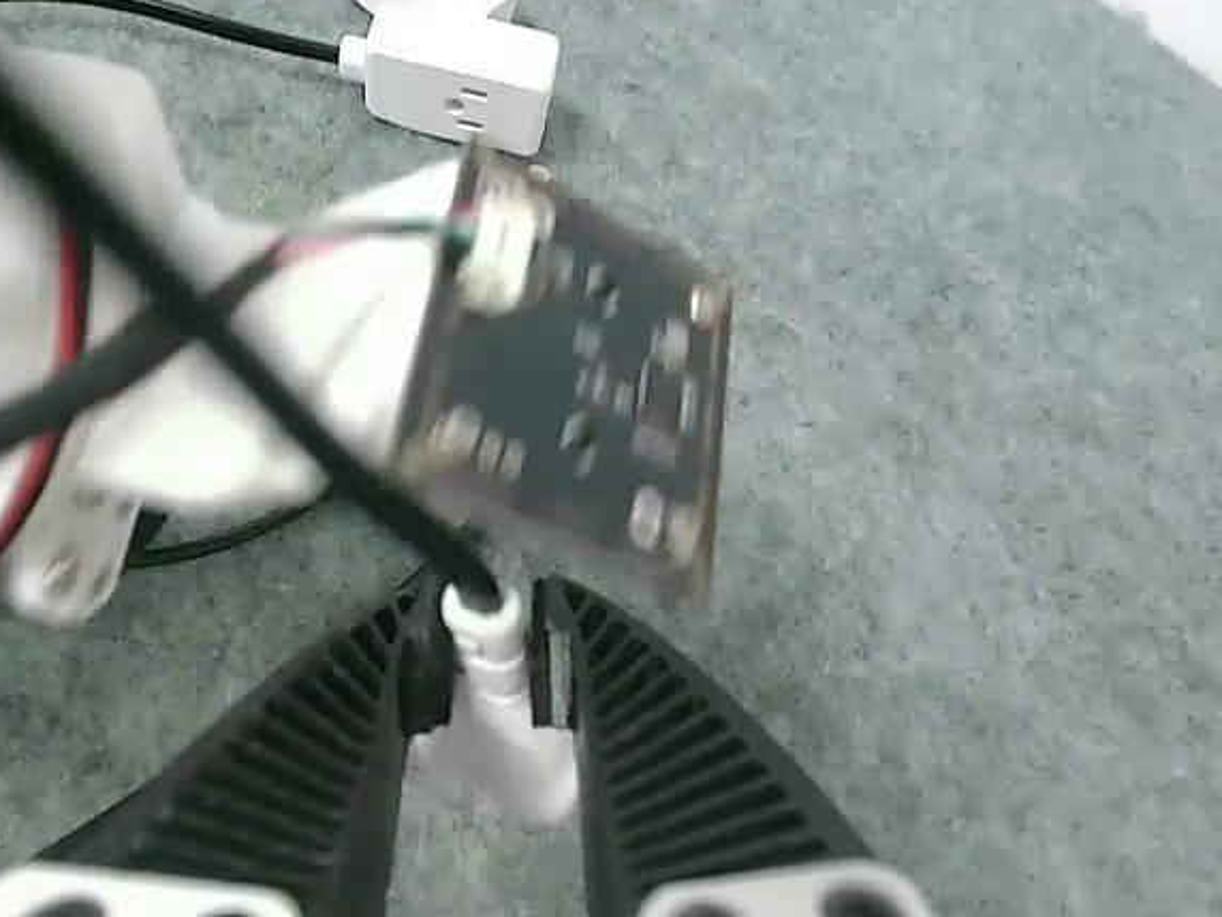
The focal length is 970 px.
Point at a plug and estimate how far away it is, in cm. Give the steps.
Pixel: (449, 73)
Edge pixels: (339, 47), (549, 98)
Span in pixels = √((549 - 339)² + (98 - 47)²) = 216 px
Actual span ≈ 6.1 cm
Distance from the camera = focal length × actual span / span in pixels = 970 × 6.1 / 216 = 27.4 cm
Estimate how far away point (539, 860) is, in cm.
21.3
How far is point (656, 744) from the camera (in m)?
0.093
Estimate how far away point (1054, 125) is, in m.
0.352
